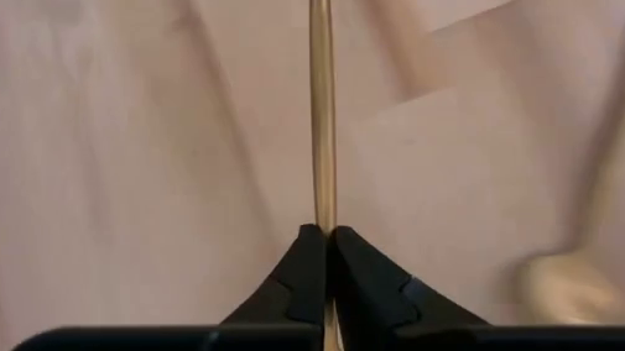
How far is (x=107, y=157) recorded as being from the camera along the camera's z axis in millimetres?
177

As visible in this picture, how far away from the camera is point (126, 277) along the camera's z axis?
0.17 metres

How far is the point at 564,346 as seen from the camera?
37 mm

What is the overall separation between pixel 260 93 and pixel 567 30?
0.14 metres

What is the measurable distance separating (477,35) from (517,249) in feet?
0.30

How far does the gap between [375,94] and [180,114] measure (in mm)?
87

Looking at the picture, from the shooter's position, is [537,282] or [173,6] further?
[173,6]

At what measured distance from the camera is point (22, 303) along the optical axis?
169mm

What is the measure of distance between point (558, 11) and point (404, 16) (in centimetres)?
6.6

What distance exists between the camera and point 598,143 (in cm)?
16.7

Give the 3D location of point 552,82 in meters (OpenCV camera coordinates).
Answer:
(0.101, -0.039, 0.172)

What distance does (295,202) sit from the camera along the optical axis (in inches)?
6.68

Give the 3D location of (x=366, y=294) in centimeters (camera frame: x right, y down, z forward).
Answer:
(1.0, 2.2, 7.6)

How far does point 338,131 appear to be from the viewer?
0.17 meters

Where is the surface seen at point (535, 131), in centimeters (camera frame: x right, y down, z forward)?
(9.2, -1.8, 16.9)

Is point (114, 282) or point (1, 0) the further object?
point (1, 0)

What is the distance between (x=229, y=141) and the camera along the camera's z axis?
17.5 cm

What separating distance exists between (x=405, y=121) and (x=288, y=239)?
0.229ft

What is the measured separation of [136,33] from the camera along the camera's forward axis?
0.18 metres

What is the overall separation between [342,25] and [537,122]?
93 mm
